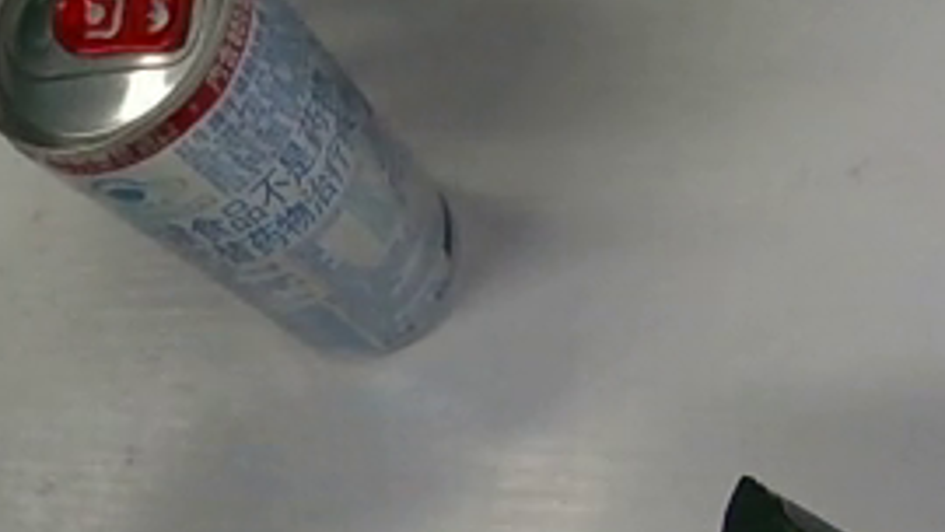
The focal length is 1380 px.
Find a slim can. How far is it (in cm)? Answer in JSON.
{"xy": [145, 64], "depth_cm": 22.3}
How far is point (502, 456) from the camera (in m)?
0.324
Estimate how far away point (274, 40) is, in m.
0.236
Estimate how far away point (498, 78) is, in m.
0.350
